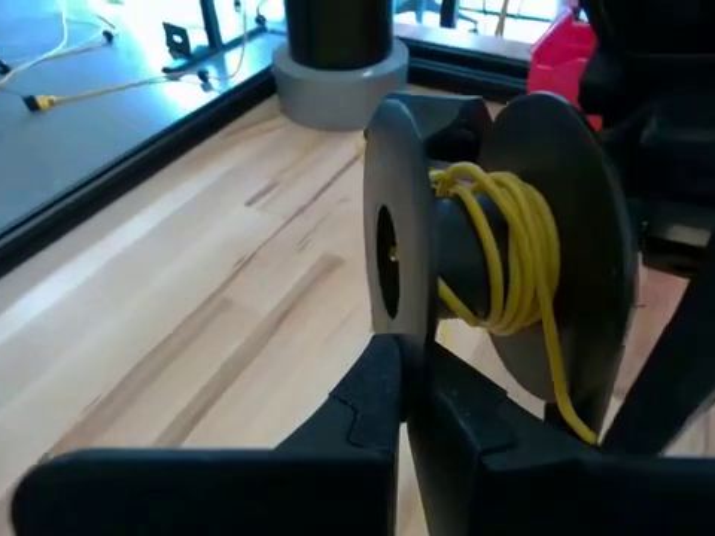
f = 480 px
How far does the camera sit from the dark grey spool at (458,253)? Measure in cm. 11.4
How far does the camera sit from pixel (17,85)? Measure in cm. 233.5
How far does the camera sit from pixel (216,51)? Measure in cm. 256.7
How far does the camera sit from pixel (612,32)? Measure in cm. 11.7
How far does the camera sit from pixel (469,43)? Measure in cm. 55.9
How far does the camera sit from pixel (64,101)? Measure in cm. 220.0
